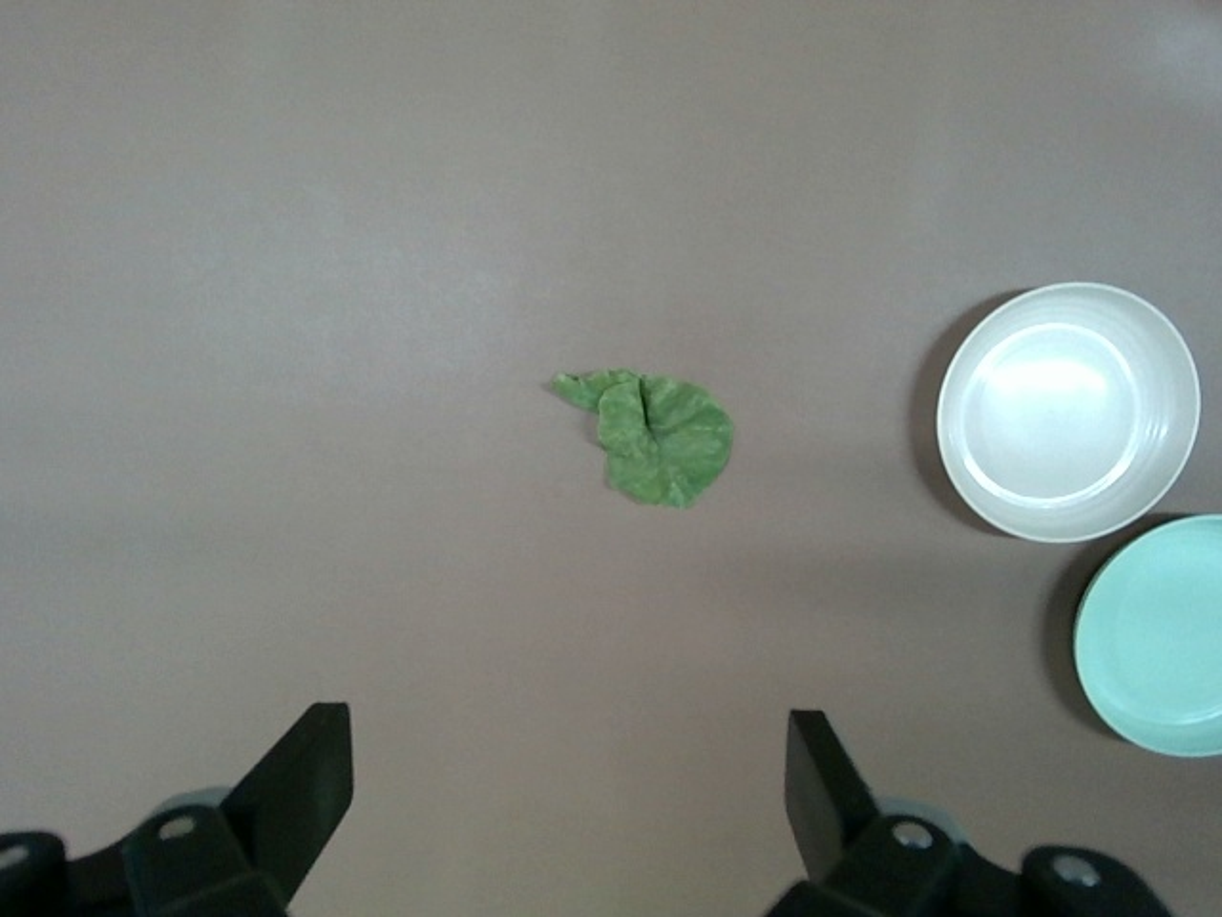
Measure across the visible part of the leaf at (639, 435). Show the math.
True span ≈ 9.2 cm
Edge pixels: (631, 493), (648, 378)
Apparent span = sqrt((648 - 631)^2 + (493 - 378)^2) = 116 px
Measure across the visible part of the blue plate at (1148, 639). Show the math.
True span ≈ 18.0 cm
Edge pixels: (1148, 533), (1148, 747)
Apparent span = 747 - 533 = 214 px
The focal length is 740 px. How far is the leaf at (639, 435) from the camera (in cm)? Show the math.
Depth = focal length * true span / apparent span = 740 * 9.2 / 116 = 58.7 cm
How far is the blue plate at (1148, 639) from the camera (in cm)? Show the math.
Depth = focal length * true span / apparent span = 740 * 18.0 / 214 = 62.2 cm
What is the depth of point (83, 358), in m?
0.587
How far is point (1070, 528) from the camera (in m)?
0.586
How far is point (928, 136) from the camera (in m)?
0.558
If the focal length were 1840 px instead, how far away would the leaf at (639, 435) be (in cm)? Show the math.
Depth = focal length * true span / apparent span = 1840 * 9.2 / 116 = 145.9 cm
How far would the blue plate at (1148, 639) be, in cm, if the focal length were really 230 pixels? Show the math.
Depth = focal length * true span / apparent span = 230 * 18.0 / 214 = 19.3 cm
